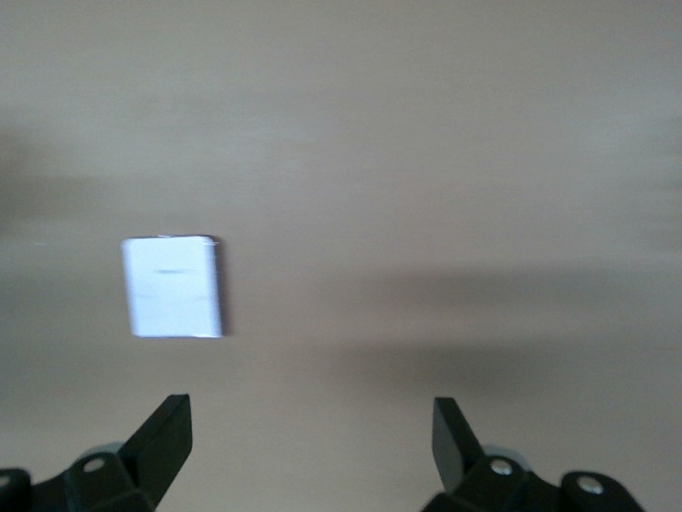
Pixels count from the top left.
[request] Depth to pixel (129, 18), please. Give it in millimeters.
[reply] Approx. 331 millimeters.
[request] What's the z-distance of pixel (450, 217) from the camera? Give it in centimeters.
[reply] Approx. 33.4 centimeters.
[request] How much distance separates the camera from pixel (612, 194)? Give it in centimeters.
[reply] Approx. 32.3 centimeters.
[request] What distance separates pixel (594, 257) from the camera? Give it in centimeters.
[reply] Approx. 33.0 centimeters.
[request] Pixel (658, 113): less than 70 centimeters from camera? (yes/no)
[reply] Yes.
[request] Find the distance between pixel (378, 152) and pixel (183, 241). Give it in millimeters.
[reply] Approx. 173 millimeters.
